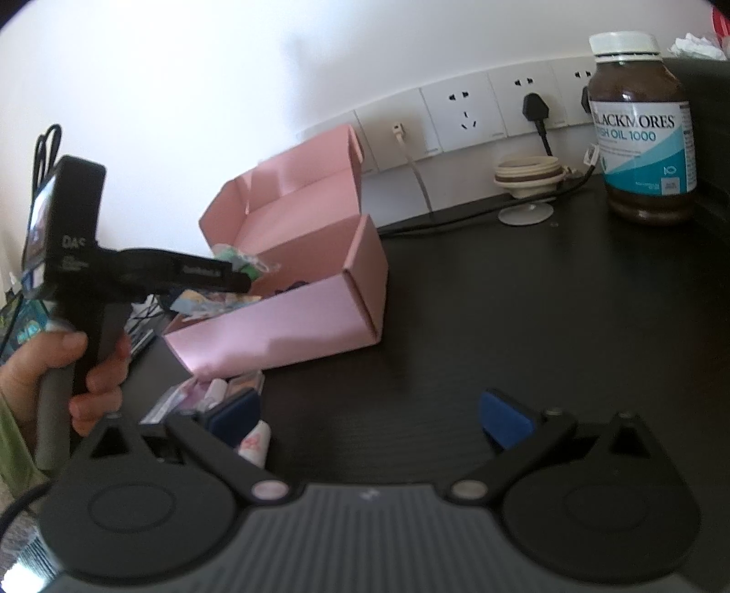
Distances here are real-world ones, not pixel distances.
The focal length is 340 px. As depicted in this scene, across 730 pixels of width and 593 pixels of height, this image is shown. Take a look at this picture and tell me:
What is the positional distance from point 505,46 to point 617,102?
198 mm

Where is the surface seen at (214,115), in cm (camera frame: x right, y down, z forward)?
(-22.0, -28.4, 39.3)

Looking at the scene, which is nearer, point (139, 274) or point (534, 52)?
point (139, 274)

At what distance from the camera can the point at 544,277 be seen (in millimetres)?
216

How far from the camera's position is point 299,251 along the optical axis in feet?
1.035

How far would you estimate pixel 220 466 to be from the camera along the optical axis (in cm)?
6.4

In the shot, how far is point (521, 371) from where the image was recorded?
0.531ft

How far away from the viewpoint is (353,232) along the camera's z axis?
29.9cm

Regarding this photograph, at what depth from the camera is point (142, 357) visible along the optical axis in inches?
15.79

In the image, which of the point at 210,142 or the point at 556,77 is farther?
the point at 210,142

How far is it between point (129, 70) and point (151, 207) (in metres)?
0.265

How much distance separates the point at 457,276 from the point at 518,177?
0.153 m

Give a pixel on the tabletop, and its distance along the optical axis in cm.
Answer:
(525, 319), 19.1 cm

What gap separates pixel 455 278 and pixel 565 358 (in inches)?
4.85

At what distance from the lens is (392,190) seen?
1.358 feet

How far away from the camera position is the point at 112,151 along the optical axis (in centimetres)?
44.1

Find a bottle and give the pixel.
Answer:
(641, 128)

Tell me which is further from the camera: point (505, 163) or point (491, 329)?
point (505, 163)

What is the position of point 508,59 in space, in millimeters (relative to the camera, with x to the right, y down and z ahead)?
(169, -300, 293)
